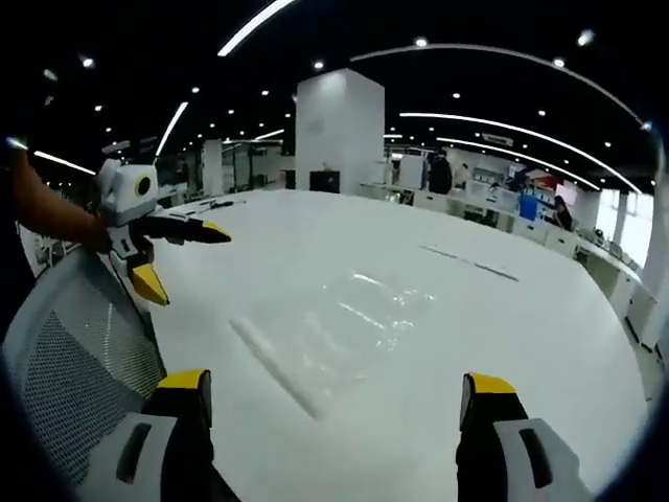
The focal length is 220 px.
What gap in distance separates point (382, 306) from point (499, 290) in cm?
26.9

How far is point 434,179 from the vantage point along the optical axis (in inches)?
87.75

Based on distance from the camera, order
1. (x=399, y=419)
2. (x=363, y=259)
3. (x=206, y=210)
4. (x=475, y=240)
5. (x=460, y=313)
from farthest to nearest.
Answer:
(x=206, y=210), (x=475, y=240), (x=363, y=259), (x=460, y=313), (x=399, y=419)

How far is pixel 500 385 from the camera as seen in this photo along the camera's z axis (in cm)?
7.0

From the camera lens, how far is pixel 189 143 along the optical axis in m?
4.137

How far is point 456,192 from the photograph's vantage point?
220.0 cm

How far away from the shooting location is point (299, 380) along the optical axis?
0.630 ft

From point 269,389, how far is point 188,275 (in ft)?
1.022

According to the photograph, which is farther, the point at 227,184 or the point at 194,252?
the point at 227,184

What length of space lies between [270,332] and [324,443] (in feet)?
0.497

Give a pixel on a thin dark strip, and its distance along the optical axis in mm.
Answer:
(499,273), 432 mm

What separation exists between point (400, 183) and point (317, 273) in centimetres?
239.5

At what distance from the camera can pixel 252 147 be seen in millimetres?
4929

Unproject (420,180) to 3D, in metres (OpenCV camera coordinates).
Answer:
(0.990, -1.006, 2.272)

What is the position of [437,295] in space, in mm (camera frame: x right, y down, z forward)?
(172, 46, 341)

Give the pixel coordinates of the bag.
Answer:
[361, 314]

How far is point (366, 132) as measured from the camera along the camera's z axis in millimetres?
2630

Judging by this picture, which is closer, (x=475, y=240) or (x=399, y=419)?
(x=399, y=419)

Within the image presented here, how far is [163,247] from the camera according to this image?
504mm
